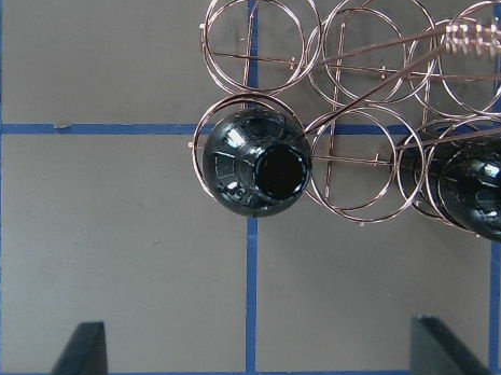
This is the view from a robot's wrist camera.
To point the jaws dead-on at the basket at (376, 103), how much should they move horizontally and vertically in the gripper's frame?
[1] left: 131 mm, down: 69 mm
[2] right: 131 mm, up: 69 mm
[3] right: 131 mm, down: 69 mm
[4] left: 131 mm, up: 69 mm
[2] right: 131 mm, up: 69 mm
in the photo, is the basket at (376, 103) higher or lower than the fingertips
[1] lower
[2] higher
[2] higher
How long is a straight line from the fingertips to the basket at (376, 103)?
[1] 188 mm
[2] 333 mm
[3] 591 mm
[2] 333 mm
